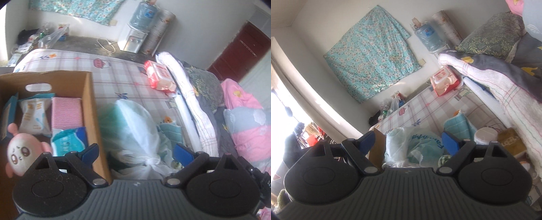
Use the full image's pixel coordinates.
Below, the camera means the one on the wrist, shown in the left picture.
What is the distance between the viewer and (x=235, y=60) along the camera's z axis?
77.39 inches

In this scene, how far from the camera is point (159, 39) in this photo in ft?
5.491

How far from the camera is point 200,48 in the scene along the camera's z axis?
2085mm

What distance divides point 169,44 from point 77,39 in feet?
4.897

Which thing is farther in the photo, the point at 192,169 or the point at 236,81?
the point at 236,81

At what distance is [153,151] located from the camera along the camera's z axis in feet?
0.838

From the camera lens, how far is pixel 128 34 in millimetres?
1447

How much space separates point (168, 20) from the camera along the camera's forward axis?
1.392 meters

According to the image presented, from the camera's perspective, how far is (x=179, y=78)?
0.571m

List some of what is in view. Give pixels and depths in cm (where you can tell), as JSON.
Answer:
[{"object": "cardboard box", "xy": [89, 105], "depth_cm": 24.3}, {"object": "pink plush doll", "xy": [22, 152]}, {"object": "pink cloth", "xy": [66, 111], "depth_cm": 29.2}, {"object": "water dispenser", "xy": [133, 40]}, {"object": "cotton swab pack", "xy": [34, 115], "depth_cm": 23.6}, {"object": "knotted white plastic bag", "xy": [135, 122], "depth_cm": 26.7}]

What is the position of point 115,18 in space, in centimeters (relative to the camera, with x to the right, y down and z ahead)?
(-29.7, -135.0, 136.5)

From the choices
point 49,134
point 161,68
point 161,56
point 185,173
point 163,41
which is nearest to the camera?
point 185,173

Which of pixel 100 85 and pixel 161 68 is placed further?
pixel 161 68

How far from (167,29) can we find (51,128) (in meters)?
2.108

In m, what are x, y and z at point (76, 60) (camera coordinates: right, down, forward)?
(-0.254, -0.234, 0.459)

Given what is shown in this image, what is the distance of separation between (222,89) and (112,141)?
3.164 feet

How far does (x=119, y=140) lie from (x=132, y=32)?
1614 mm

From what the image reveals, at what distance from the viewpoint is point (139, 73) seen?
579mm
